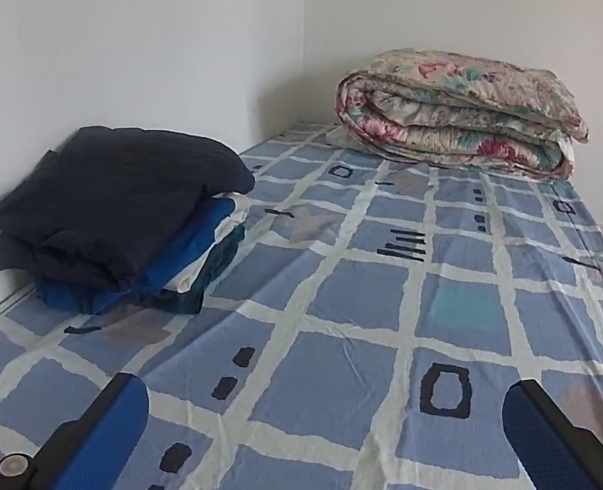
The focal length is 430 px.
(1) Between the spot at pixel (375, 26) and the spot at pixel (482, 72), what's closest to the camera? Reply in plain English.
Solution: The nearer one is the spot at pixel (482, 72).
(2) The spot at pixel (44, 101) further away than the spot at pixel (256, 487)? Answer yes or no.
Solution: yes
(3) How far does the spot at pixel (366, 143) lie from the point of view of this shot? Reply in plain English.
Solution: It's roughly 1174 mm from the lens.
